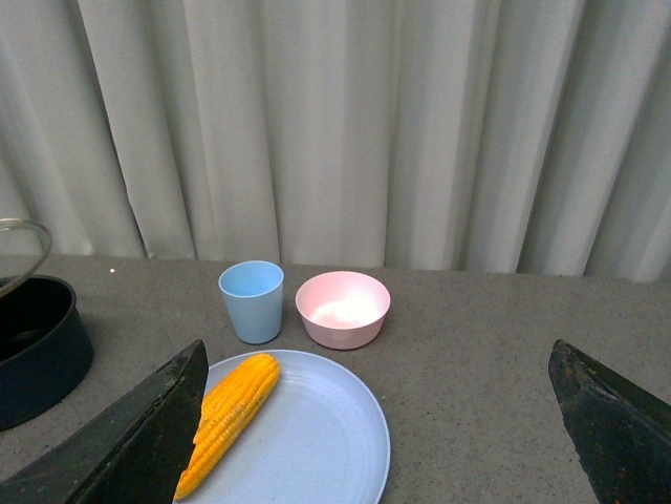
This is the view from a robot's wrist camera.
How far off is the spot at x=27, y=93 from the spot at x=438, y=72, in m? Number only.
0.553
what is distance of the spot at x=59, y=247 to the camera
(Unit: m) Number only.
0.728
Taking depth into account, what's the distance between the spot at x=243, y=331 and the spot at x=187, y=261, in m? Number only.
0.238
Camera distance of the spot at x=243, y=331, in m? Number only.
0.513
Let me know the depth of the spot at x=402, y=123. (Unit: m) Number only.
0.588
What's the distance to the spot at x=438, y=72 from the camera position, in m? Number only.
0.535
